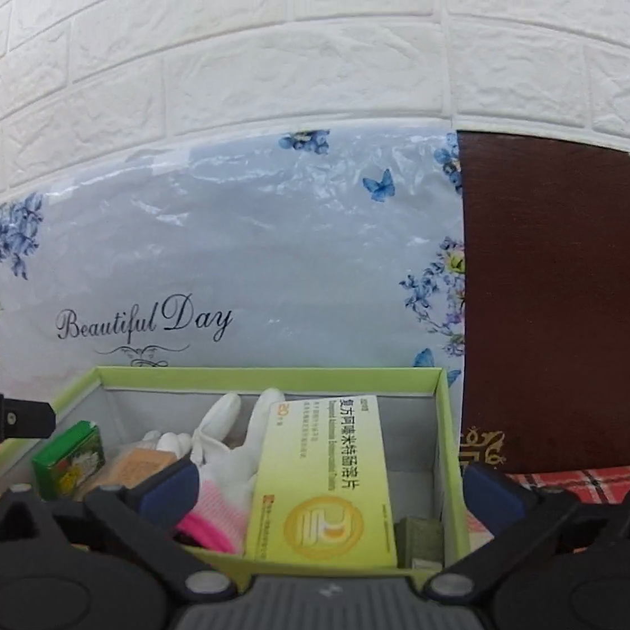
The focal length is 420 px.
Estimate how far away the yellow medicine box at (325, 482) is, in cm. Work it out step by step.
Real size ≈ 6.7 cm
Opposite edges: (255, 482), (388, 482)
Apparent size = 388 − 255 = 133 px
Distance = focal length × real size / apparent size = 420 × 6.7 / 133 = 21.2 cm
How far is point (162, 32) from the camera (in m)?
0.225
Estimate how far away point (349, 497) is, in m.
0.190
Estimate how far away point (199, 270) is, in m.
0.272
